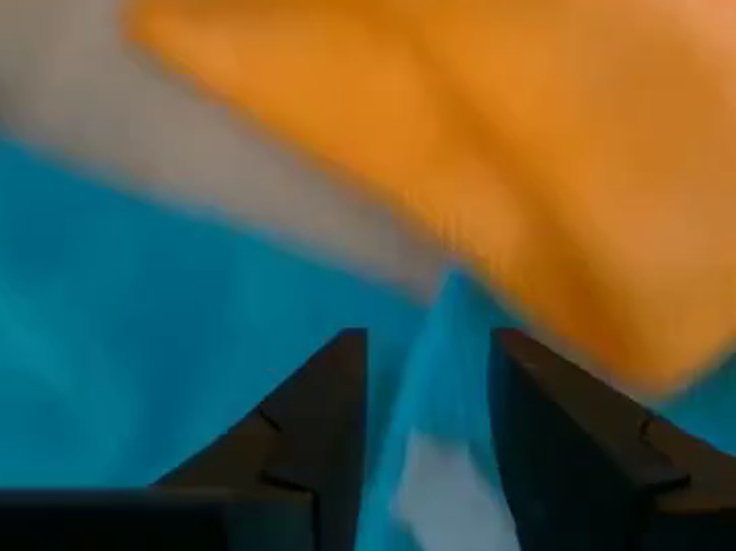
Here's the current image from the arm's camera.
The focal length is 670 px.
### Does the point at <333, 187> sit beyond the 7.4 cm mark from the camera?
yes

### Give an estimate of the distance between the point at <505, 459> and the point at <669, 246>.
about 7.8 cm

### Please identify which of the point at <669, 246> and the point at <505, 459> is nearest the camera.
the point at <505, 459>

